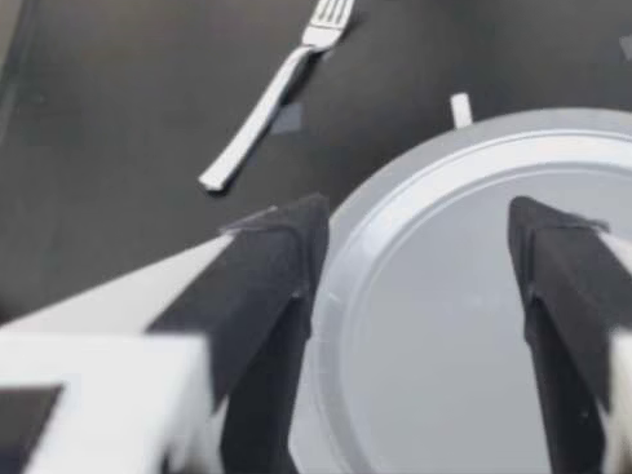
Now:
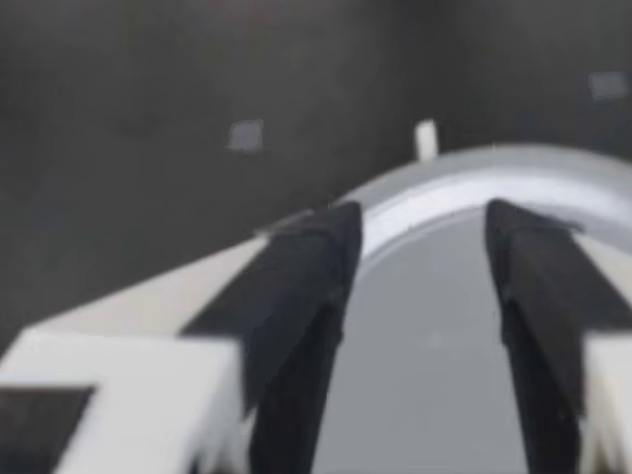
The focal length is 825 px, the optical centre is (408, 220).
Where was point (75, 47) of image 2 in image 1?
[121, 46]
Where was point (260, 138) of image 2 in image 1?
[301, 121]
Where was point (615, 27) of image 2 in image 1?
out of view
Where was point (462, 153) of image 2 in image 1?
[495, 119]
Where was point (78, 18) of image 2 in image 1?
[122, 19]
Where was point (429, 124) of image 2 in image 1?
[462, 97]
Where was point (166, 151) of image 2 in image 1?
[211, 137]
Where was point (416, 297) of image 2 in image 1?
[458, 260]
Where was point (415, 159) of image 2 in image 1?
[452, 128]
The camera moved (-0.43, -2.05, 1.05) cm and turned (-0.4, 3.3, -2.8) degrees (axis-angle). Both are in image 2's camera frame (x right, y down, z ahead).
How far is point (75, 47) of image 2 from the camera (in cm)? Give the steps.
Same point in image 1: (121, 46)
Lens distortion: small
With the camera's turn undone = (121, 46) rotated by (0.4, -3.3, 2.8) degrees = (75, 21)
Shift in y = 21 - 47 = -26 px
Pixels from centre = 21 - 220 = -199 px
Depth = (focal length * move down - pixels from centre * move ahead) / shift = (825 * (-2.05) - (-199) * 1.05) / (-26) = (-1691.25 - (-208.95)) / (-26) = -1482.3 / (-26) = 57.0 cm
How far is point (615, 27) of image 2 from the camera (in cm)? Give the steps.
Same point in image 1: out of view, so can't triangulate
Estimated depth ≈ 51.1 cm
